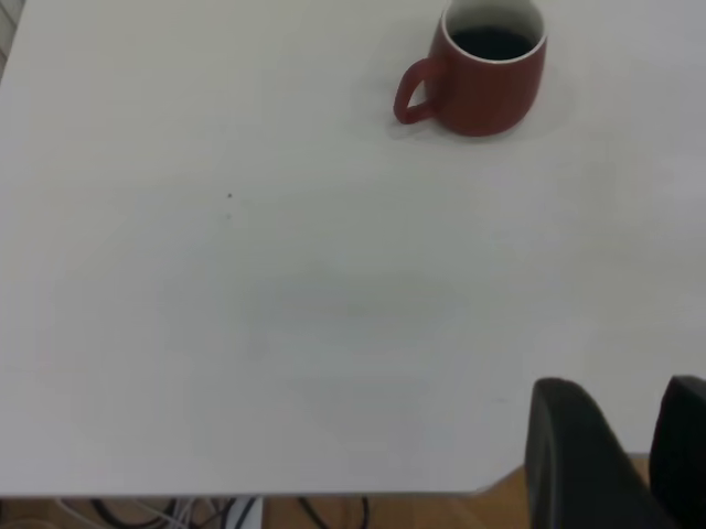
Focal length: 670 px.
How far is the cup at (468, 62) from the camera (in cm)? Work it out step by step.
Real span ≈ 8.9 cm
Edge pixels: (428, 54), (541, 77)
Span in the image = √((541 − 428)² + (77 − 54)²) = 115 px
Distance = focal length × real span ÷ span in the image = 670 × 8.9 ÷ 115 = 51.9 cm
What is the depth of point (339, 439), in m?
0.463
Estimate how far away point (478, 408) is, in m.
0.471
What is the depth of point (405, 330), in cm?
49.7
